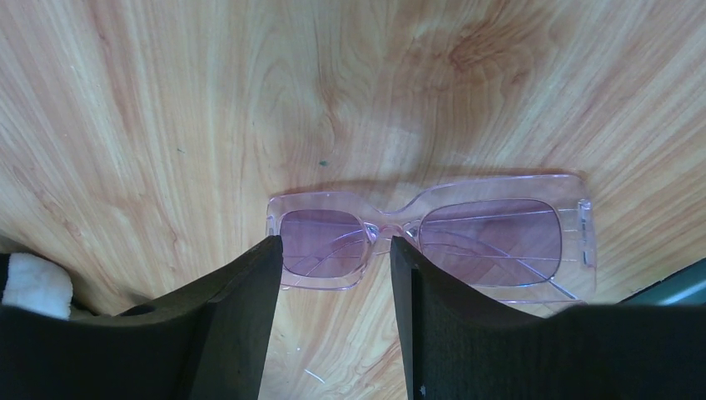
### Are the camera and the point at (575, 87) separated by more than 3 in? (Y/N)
Y.

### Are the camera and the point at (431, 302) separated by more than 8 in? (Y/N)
N.

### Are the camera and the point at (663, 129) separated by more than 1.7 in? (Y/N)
Y.

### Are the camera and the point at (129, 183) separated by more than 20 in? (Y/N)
N.

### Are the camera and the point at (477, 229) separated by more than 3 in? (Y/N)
Y.

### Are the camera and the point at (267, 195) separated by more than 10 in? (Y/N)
N.

